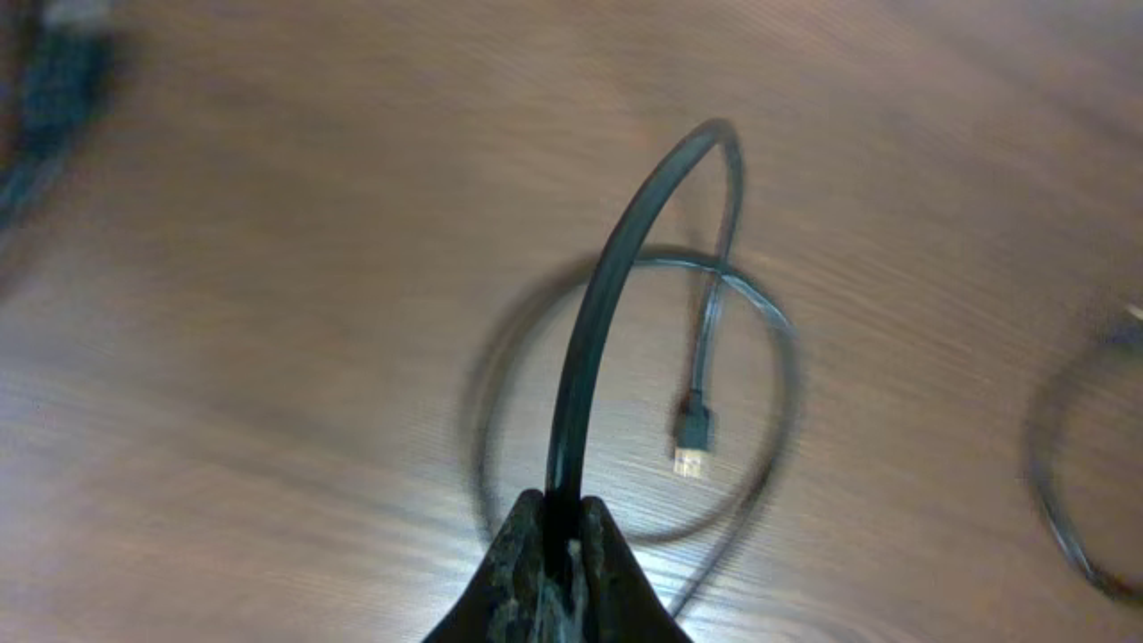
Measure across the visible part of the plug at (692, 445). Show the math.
Actual size ~ 4.1 cm
Opposite edges: (691, 475), (695, 392)
Size in the image = sqrt((695 - 691)**2 + (475 - 392)**2) = 83 px
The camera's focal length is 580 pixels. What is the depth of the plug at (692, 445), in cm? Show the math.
Distance = focal length * actual size / size in the image = 580 * 4.1 / 83 = 28.7 cm
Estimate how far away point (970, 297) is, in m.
0.302
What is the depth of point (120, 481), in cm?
22.0
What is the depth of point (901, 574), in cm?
32.0
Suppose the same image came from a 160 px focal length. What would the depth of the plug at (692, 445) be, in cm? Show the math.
Distance = focal length * actual size / size in the image = 160 * 4.1 / 83 = 7.9 cm
